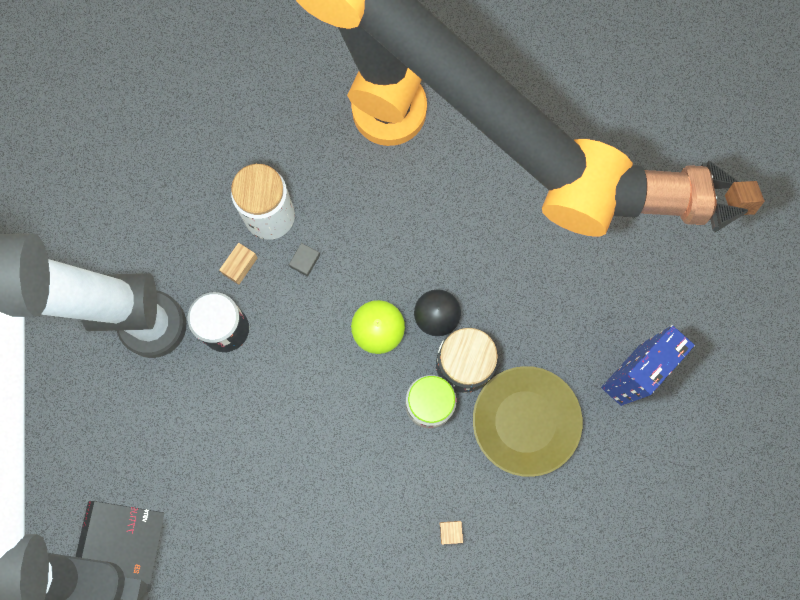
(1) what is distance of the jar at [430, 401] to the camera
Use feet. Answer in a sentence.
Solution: The z-distance from the camera to the jar at [430, 401] is 4.6 ft.
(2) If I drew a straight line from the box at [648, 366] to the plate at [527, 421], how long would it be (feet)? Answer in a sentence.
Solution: A straight line from the box at [648, 366] to the plate at [527, 421] would be 0.8 ft long.
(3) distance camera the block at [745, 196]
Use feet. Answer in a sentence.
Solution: The block at [745, 196] sits 4.3 ft from the camera.
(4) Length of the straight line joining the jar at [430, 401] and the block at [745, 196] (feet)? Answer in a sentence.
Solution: distance from the jar at [430, 401] to the block at [745, 196] is roughly 1.7 ft
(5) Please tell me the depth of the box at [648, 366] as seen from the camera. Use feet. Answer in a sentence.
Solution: The photo places the box at [648, 366] at a depth of 4.3 ft.
